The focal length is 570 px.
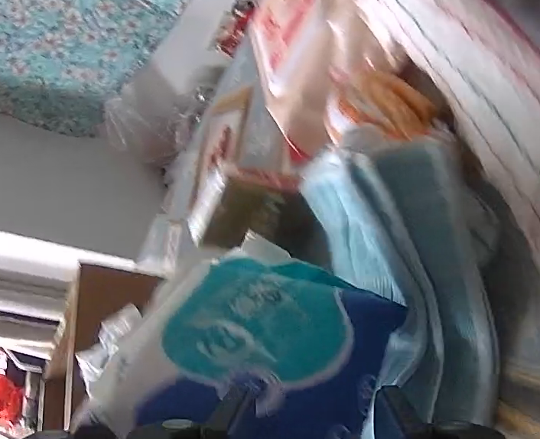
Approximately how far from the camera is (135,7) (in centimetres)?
183.5

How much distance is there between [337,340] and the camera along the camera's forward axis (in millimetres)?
163

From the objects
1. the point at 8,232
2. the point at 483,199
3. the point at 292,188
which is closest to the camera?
the point at 483,199

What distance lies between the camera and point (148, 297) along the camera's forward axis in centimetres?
57.5

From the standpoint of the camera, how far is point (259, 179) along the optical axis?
0.353m

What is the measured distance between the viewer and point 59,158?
2041 millimetres

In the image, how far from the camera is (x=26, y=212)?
5.905 feet

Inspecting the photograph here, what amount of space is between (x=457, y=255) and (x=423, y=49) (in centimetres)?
8.6

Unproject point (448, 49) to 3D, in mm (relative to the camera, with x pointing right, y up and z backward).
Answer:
(64, 64, -198)

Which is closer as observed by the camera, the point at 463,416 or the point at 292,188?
the point at 463,416

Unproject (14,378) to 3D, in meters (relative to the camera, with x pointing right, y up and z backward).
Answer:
(-1.132, -0.672, -2.281)

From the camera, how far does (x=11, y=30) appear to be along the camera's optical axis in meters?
1.803

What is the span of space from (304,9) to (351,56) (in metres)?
0.057

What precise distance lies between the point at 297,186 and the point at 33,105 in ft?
6.375

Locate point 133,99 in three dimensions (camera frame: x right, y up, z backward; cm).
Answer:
(-49.2, 43.4, -200.2)

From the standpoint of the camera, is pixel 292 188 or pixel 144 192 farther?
pixel 144 192

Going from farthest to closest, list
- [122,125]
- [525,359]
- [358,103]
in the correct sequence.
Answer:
[122,125]
[358,103]
[525,359]

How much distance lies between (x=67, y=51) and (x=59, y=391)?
1.495 metres

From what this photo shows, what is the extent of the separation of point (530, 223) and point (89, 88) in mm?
2050

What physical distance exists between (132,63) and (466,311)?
194.6 cm

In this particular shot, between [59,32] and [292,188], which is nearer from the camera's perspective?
[292,188]

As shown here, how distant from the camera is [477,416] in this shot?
0.201 metres

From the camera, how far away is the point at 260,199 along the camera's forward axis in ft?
1.161
